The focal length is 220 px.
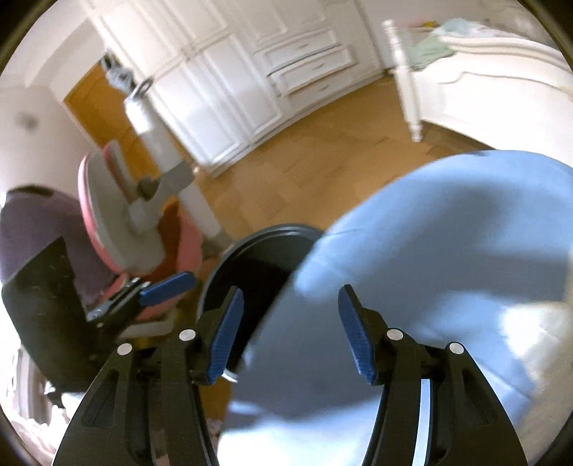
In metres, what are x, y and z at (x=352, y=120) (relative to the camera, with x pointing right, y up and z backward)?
(0.483, 0.868, -1.422)

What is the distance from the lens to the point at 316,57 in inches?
57.87

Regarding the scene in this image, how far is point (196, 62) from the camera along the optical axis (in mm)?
1160

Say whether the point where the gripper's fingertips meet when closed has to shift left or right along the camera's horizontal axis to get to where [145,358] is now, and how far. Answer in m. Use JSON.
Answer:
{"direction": "left", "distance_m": 0.055}

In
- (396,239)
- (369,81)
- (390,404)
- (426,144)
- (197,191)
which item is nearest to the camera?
(390,404)

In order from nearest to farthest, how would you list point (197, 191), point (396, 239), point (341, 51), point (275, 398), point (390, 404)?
point (390, 404) < point (275, 398) < point (396, 239) < point (197, 191) < point (341, 51)

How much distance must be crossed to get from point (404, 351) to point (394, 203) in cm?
16.0

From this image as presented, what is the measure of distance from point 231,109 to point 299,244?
5.219ft

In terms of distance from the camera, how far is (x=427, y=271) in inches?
5.73

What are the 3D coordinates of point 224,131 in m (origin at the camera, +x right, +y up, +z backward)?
(-0.507, 0.869, -1.604)

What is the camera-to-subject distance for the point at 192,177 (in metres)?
0.611

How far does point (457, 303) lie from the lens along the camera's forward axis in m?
0.121

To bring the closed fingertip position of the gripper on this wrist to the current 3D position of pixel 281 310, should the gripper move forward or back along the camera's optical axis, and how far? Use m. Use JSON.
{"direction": "forward", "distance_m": 0.047}

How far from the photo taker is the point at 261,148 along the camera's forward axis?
5.717 ft

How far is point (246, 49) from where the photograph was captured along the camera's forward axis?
1249 millimetres

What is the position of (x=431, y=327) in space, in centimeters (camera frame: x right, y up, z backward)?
(10.1, -6.2, -12.3)

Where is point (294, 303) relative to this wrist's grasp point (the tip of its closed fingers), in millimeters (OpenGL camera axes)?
(5, -17, -47)

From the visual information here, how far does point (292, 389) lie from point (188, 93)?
6.016ft

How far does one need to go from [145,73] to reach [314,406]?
1.934 meters

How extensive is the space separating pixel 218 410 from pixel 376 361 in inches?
35.70

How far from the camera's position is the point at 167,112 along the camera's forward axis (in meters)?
1.304

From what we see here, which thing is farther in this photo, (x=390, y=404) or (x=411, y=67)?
(x=411, y=67)

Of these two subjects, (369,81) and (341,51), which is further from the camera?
(369,81)

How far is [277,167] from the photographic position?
4.703 ft

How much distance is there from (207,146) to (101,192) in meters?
1.398

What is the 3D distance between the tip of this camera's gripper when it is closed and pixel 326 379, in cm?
6.8

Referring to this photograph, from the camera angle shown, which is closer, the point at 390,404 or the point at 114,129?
the point at 390,404
